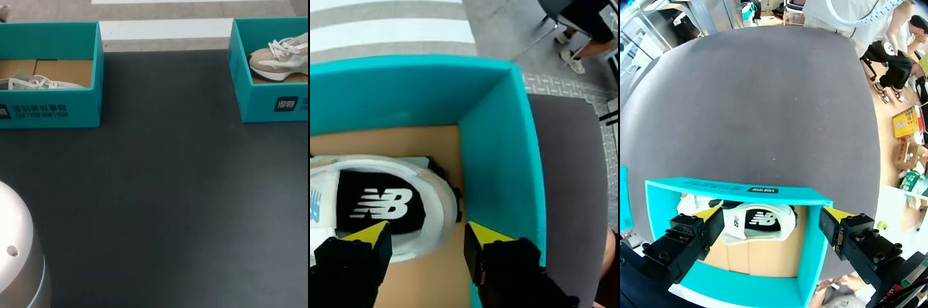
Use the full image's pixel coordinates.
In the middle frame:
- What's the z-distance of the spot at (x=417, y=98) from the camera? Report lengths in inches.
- Approx. 6.0 inches.
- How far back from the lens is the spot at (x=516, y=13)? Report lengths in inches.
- Approx. 56.1 inches.
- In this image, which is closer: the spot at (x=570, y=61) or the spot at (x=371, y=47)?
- The spot at (x=371, y=47).
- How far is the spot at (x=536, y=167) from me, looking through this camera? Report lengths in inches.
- Approx. 4.7 inches.
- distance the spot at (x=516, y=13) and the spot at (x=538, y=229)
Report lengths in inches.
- Approx. 73.5 inches.
